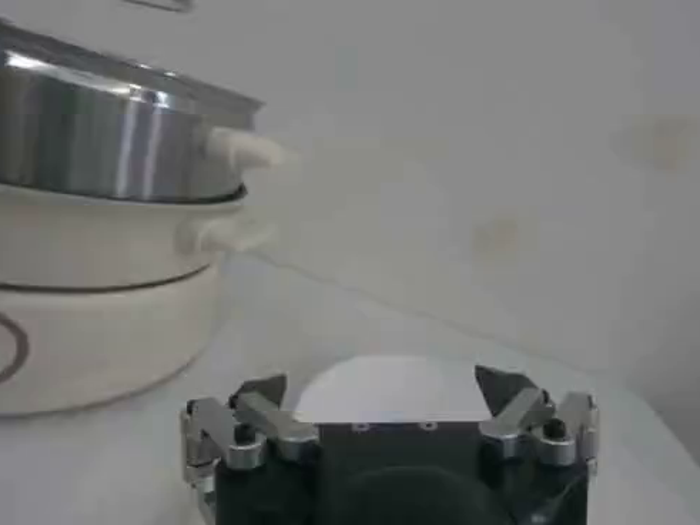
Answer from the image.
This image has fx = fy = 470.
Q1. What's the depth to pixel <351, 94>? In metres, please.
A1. 0.616 meters

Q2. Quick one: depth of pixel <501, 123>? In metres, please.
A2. 0.584 meters

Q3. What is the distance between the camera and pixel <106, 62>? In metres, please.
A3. 0.236 meters

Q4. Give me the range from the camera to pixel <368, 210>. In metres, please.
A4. 0.644 meters

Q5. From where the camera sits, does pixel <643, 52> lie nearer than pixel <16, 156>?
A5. No

